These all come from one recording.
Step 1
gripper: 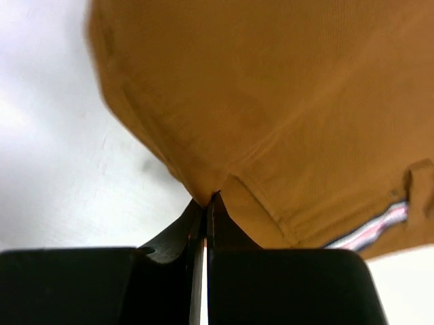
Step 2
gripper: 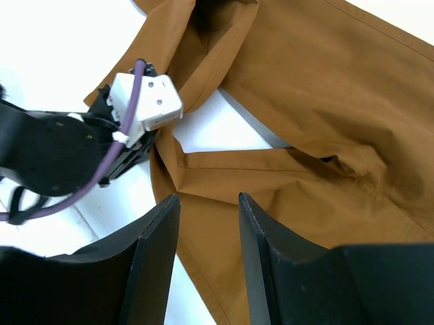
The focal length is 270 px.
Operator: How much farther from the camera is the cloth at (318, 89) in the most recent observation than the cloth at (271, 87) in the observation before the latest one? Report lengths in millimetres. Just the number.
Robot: 220
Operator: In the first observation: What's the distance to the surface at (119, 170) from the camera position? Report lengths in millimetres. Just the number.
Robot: 152
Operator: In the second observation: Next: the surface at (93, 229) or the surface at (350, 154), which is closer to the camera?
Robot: surface at (350, 154)
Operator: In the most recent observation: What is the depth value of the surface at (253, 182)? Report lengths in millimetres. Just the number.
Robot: 343
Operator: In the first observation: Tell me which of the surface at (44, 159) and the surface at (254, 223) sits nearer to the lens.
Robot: surface at (44, 159)
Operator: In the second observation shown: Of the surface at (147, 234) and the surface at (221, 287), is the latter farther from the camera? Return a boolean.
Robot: true
